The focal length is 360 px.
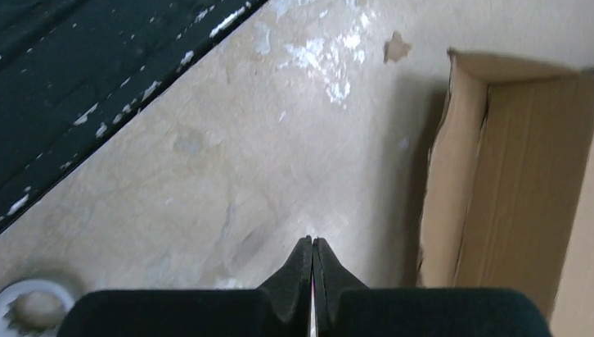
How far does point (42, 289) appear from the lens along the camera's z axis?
0.485 feet

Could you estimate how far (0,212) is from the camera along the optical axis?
146mm

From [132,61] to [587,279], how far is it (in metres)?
0.215

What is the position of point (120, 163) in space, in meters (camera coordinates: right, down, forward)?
(-0.076, -0.002, 0.156)

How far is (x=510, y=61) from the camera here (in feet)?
0.496

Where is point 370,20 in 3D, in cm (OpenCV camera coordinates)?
(3.7, -7.4, 17.5)

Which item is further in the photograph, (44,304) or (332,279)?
(44,304)

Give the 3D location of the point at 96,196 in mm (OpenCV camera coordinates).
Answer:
(-86, 12, 156)

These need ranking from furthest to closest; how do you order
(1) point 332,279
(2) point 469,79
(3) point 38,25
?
(2) point 469,79, (3) point 38,25, (1) point 332,279

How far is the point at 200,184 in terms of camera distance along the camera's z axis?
165 millimetres

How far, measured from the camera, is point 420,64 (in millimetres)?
184

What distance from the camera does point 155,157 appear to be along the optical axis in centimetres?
15.9

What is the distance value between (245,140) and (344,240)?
0.073m

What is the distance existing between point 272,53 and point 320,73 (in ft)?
0.081

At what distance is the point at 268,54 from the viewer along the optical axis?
16.6 centimetres

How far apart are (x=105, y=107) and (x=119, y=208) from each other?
4.3 centimetres

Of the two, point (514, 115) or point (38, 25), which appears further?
point (514, 115)

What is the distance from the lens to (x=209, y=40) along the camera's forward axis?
15.7 centimetres

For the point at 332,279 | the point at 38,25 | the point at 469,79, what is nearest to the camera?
the point at 332,279

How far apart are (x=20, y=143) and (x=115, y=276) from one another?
0.066 meters

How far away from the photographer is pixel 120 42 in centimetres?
14.8

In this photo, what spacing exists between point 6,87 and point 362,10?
0.154m
